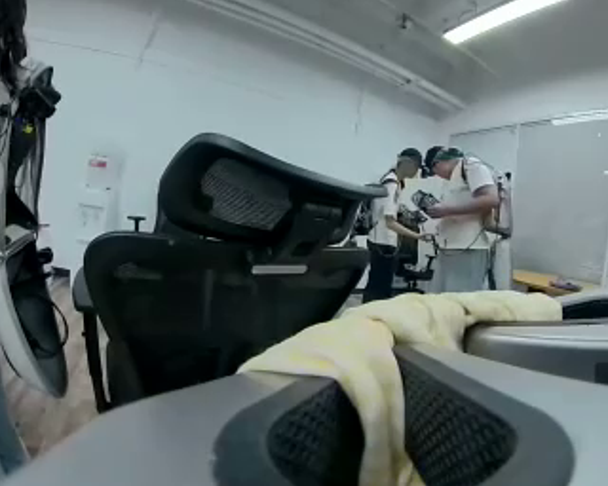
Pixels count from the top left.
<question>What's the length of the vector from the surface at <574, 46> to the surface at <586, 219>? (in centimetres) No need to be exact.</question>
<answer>roughly 187cm</answer>
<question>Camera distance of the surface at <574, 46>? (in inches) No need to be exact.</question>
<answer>roughly 64in</answer>
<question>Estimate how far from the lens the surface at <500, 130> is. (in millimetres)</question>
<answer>roughly 2582mm</answer>
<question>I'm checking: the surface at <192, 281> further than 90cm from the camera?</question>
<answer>no</answer>
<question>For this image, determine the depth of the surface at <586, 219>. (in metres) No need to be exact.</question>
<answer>roughly 1.76m</answer>
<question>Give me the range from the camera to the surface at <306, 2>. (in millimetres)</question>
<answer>roughly 2486mm</answer>
